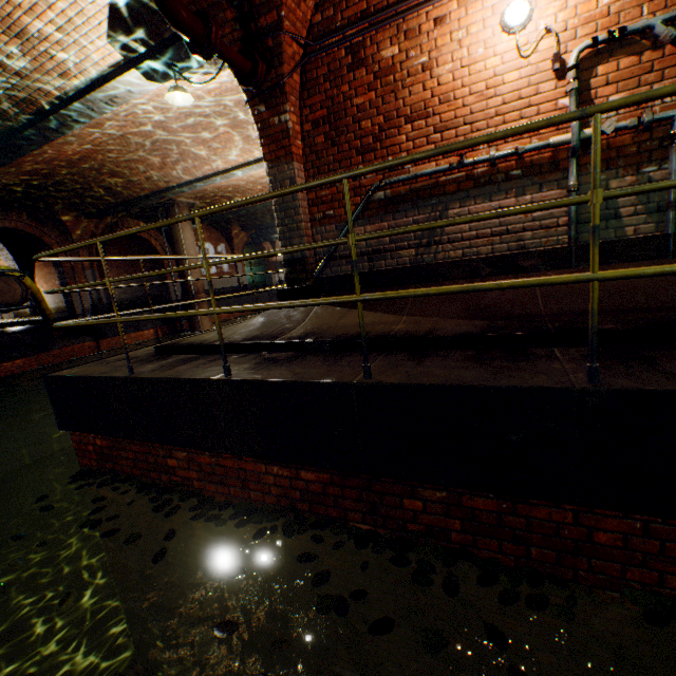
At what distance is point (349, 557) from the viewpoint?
2.73 meters

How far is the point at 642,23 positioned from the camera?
9.37ft

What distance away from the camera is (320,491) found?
2.70 m

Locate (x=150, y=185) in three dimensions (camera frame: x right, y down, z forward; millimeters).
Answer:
(-6570, -5348, 11844)

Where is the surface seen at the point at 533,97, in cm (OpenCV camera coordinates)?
(194, -238, 335)

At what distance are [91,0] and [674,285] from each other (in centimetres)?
742

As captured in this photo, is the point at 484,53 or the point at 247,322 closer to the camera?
the point at 484,53

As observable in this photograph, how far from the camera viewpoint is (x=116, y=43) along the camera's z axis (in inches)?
200

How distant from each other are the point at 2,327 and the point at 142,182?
12.8m

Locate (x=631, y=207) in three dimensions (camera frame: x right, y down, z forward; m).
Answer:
(2.81, -1.25, 3.24)

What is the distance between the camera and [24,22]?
4.70 m

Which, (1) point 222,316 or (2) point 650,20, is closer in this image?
(2) point 650,20

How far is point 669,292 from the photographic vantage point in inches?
109

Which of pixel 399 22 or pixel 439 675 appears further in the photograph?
pixel 399 22

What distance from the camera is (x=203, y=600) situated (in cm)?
376

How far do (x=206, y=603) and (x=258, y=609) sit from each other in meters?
0.78

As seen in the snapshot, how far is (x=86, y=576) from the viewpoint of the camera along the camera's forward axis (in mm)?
7809

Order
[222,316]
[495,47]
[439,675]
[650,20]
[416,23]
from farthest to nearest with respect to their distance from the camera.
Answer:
[222,316] → [416,23] → [495,47] → [650,20] → [439,675]

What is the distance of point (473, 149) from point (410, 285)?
1.59 metres

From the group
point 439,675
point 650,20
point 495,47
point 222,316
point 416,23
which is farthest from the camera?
point 222,316

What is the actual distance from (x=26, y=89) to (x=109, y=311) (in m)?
11.4

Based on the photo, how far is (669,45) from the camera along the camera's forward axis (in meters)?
2.90

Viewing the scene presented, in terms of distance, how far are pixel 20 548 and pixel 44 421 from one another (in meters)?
4.47
